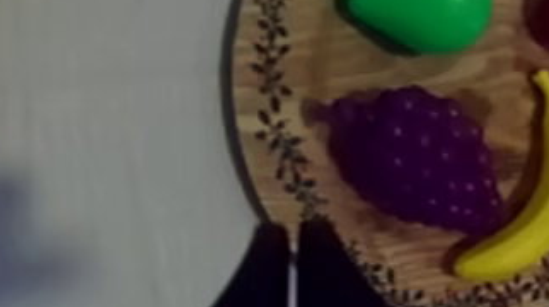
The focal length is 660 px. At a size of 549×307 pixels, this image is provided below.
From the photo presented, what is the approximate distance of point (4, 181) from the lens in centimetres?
34.7

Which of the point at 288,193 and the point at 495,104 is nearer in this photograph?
the point at 288,193

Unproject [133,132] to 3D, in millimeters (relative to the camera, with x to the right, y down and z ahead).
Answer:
(-80, -12, 370)

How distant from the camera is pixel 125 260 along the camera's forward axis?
36.3 cm

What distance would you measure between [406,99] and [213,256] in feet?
0.464

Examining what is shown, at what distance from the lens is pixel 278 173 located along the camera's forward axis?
38.2 centimetres

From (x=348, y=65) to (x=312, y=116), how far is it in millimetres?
42

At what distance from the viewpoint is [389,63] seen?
1.370 feet

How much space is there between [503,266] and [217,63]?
8.51 inches

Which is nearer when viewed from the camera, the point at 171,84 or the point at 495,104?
the point at 171,84

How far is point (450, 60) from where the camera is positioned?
0.432m

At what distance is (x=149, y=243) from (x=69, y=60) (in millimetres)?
114

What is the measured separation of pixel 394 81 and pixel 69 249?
8.89 inches

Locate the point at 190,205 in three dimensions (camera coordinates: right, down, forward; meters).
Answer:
(-0.048, 0.030, 0.376)

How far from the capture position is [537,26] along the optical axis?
0.444m

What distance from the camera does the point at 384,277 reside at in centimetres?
39.7

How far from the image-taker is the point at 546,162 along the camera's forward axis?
42.9cm

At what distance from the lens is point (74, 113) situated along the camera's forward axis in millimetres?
361

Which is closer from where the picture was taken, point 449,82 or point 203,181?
point 203,181

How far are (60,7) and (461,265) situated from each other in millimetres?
287

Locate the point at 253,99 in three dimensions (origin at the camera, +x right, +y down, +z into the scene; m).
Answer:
(-0.012, -0.031, 0.381)
